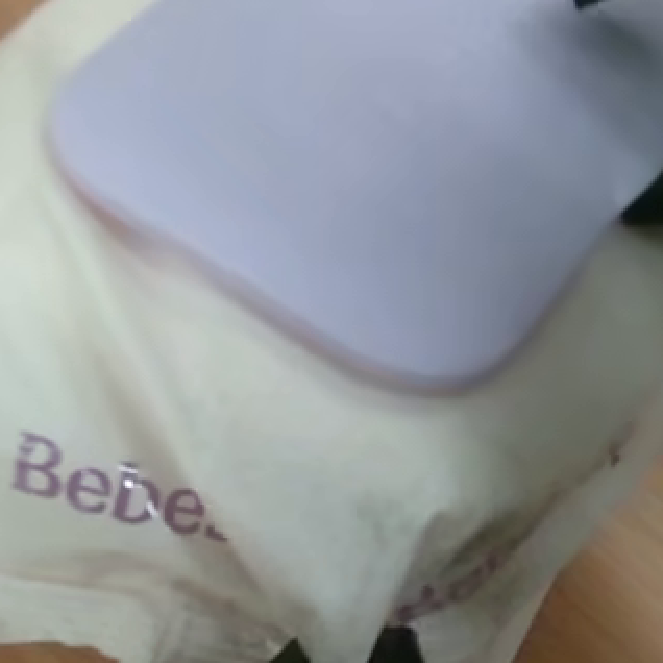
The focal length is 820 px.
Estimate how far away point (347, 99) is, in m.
0.106
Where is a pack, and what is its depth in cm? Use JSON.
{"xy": [80, 457], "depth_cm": 10.0}
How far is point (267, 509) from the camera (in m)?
0.096
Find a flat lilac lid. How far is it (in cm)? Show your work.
Location: (393, 142)
Opposite edges: (65, 170), (659, 170)
Apparent size = 659 - 65 = 594 px
True size: about 8.3 cm
Distance = focal length * true size / apparent size = 820 * 8.3 / 594 = 11.5 cm
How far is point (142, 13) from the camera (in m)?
0.105
